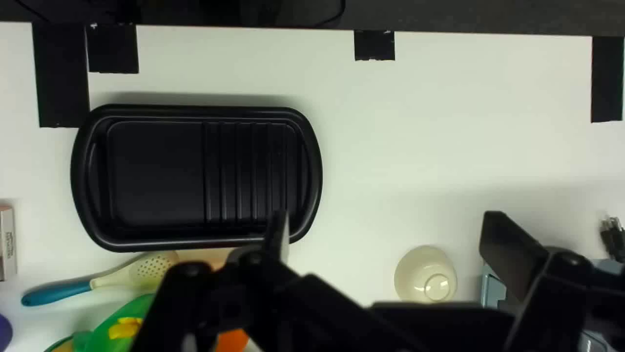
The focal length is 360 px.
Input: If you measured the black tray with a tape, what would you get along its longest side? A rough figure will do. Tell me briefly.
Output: Somewhere around 258 mm.
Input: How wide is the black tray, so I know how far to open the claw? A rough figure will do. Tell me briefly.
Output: It measures about 155 mm.
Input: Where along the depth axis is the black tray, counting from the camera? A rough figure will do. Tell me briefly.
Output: 403 mm from the camera.
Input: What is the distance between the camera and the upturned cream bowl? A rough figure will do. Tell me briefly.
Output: Maybe 440 mm.
